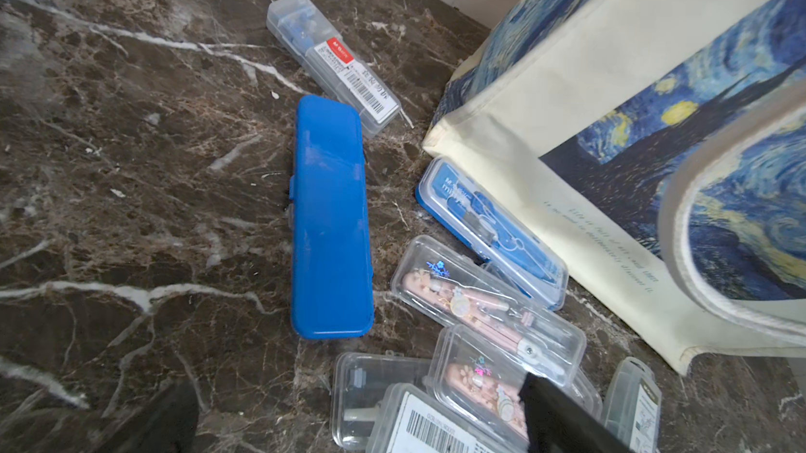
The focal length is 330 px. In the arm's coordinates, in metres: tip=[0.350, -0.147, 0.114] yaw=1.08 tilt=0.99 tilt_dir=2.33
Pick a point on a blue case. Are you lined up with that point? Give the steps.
Blue case: pixel (331, 250)
Going straight down, the gripper lands at: (277, 388)
Gap right in the image ~ 0.022 m
Gap up in the image ~ 0.073 m
Image right, in the arm's axes = (cos(yaw), sin(yaw)) = (cos(1.08), sin(1.08)) = (0.471, 0.882)
Image up, in the arm's axes = (-sin(yaw), cos(yaw)) = (-0.882, 0.471)
Move = gap right * image right + gap up * image up = 0.022 * (0.471, 0.882) + 0.073 * (-0.882, 0.471) = (-0.054, 0.054) m
Target = tip + move = (0.350, -0.147) + (-0.054, 0.054) = (0.296, -0.093) m
Length of the move = sqrt((-0.054)**2 + 0.054**2) = 0.076 m
Lined up (within 0.02 m)? 0.076 >= 0.02, so no
